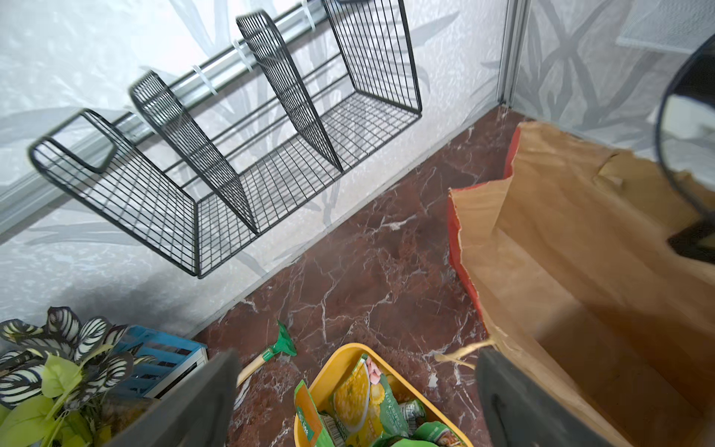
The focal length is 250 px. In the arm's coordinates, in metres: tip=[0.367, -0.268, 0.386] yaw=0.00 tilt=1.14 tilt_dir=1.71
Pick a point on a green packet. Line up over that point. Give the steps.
Green packet: pixel (366, 410)
Going straight down, the gripper lands at: (424, 407)
Error right in the picture ≈ -0.080 m
Error up in the picture ≈ -0.002 m
Picture right, in the arm's axes = (cos(yaw), sin(yaw)) = (cos(0.00), sin(0.00)) = (1.000, 0.000)
Picture up, in the arm's axes = (-sin(yaw), cos(yaw)) = (0.000, 1.000)
Move = error right × picture right + error up × picture up = -0.080 × (1.000, 0.000) + (-0.002) × (0.000, 1.000) = (-0.080, -0.002) m
Target = tip + move = (0.367, -0.268) + (-0.080, -0.002) = (0.287, -0.270) m
Length of the move = √((-0.080)² + (-0.002)²) = 0.080 m
Lined up to begin with (within 0.02 m)? 0.080 ≥ 0.02, so no
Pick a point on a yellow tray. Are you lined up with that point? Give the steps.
Yellow tray: pixel (336, 370)
Going straight down, the gripper lands at: (424, 407)
Error right in the picture ≈ -0.137 m
Error up in the picture ≈ 0.052 m
Picture right, in the arm's axes = (cos(yaw), sin(yaw)) = (cos(0.00), sin(0.00)) = (1.000, 0.000)
Picture up, in the arm's axes = (-sin(yaw), cos(yaw)) = (0.000, 1.000)
Move = error right × picture right + error up × picture up = -0.137 × (1.000, 0.000) + 0.052 × (0.000, 1.000) = (-0.137, 0.052) m
Target = tip + move = (0.367, -0.268) + (-0.137, 0.052) = (0.230, -0.216) m
Length of the move = √((-0.137)² + 0.052²) = 0.147 m
Lined up (within 0.02 m)? 0.147 ≥ 0.02, so no
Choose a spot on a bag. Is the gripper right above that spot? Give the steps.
Bag: pixel (597, 308)
Going straight down, the gripper lands at: (424, 407)
Error right in the picture ≈ 0.231 m
Error up in the picture ≈ 0.092 m
Picture right, in the arm's axes = (cos(yaw), sin(yaw)) = (cos(0.00), sin(0.00)) = (1.000, 0.000)
Picture up, in the arm's axes = (-sin(yaw), cos(yaw)) = (0.000, 1.000)
Move = error right × picture right + error up × picture up = 0.231 × (1.000, 0.000) + 0.092 × (0.000, 1.000) = (0.231, 0.092) m
Target = tip + move = (0.367, -0.268) + (0.231, 0.092) = (0.598, -0.176) m
Length of the move = √(0.231² + 0.092²) = 0.249 m
Lined up (within 0.02 m)? 0.249 ≥ 0.02, so no
